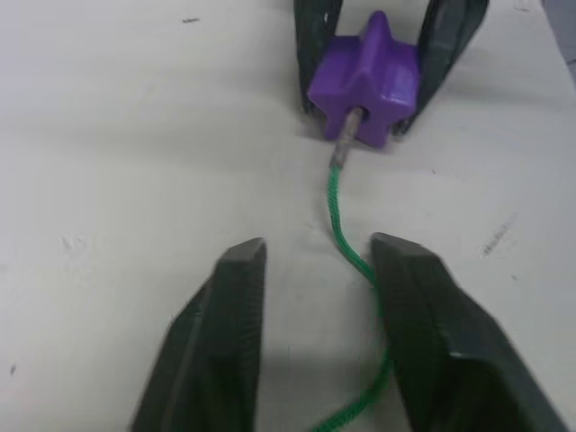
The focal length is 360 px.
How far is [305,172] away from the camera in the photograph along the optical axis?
0.385 ft

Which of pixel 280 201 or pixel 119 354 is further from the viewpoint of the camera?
pixel 280 201

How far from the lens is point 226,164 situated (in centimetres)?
11.9

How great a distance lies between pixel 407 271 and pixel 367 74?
0.189 ft

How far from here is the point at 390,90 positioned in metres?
0.10

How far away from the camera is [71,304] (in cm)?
9.5

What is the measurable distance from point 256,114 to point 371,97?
4.4cm

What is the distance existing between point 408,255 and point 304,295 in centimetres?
3.1

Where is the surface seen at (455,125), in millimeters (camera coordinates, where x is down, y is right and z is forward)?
(-33, 61, 128)

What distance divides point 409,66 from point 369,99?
0.02 meters

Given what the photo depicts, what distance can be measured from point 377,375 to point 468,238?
0.05 meters

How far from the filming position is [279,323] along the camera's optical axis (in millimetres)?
93

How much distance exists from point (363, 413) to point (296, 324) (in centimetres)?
2.6

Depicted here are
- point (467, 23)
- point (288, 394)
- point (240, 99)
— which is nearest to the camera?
point (288, 394)

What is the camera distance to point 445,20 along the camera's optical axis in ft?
0.35

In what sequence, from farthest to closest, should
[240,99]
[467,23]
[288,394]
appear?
[240,99] > [467,23] > [288,394]

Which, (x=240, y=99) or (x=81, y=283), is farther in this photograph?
(x=240, y=99)

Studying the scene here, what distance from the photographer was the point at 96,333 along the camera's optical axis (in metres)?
0.09

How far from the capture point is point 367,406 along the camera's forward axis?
0.270ft

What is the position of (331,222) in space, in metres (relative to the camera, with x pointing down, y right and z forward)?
(0.002, 0.013, 0.108)

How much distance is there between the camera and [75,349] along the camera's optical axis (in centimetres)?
8.9

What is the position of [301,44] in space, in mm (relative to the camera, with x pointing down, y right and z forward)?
(-56, 4, 115)
